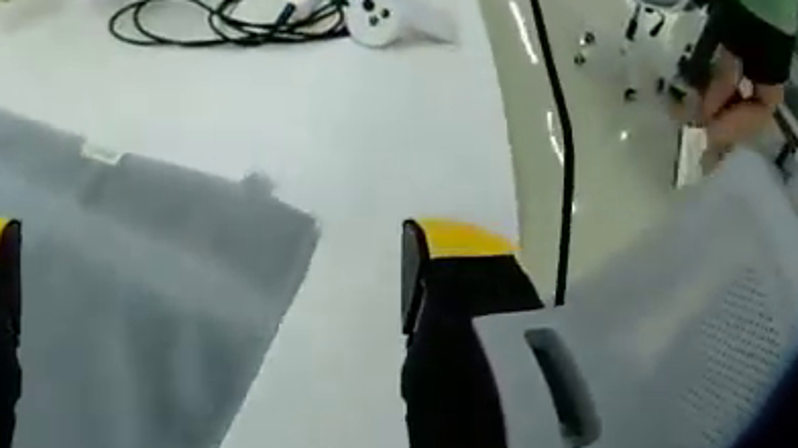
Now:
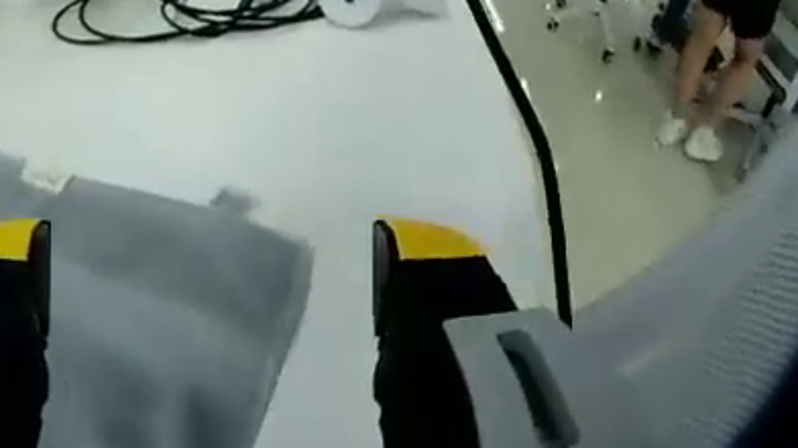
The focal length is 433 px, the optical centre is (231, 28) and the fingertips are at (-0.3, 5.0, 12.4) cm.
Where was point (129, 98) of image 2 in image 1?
[177, 93]
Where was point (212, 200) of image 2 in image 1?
[242, 180]
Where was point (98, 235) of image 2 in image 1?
[143, 201]
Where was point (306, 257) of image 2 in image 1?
[312, 229]
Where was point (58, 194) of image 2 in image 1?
[113, 167]
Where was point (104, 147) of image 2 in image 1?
[153, 132]
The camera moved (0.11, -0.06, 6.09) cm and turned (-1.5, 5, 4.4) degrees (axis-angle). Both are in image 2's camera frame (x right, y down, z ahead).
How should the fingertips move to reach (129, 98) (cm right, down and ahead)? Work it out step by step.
Match in image 1: (177, 93)
Lens distortion: too large to triangulate
Estimated depth: about 34.5 cm
Right of the camera: about -8.4 cm
Down from the camera: about 5.7 cm
Offset = (right, down, depth) - fingertips = (-8.4, 5.7, 34.5) - (-0.3, 5.0, 12.4) = (-8.1, 0.7, 22.1) cm
Between the fingers? no
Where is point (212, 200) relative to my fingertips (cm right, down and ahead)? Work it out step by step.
Match in image 1: (242, 180)
Lens distortion: too large to triangulate
Estimated depth: about 25.0 cm
Right of the camera: about -1.1 cm
Down from the camera: about 10.5 cm
Offset = (right, down, depth) - fingertips = (-1.1, 10.5, 25.0) - (-0.3, 5.0, 12.4) = (-0.8, 5.5, 12.6) cm
Between the fingers? no
